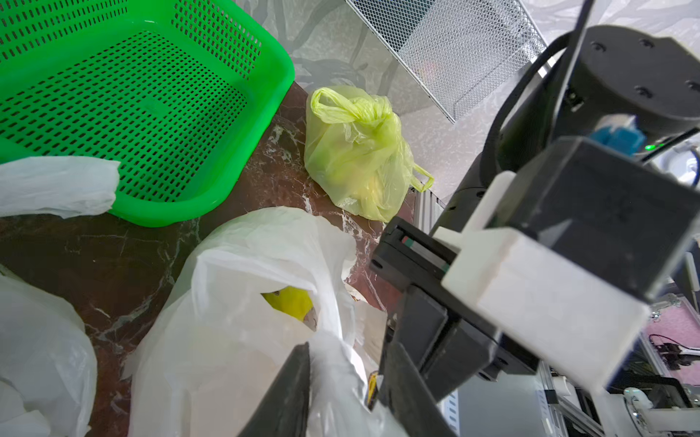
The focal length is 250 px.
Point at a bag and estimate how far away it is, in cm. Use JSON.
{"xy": [358, 157], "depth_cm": 43.0}
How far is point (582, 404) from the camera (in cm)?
75.7
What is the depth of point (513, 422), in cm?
52.2
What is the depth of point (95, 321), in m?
0.221
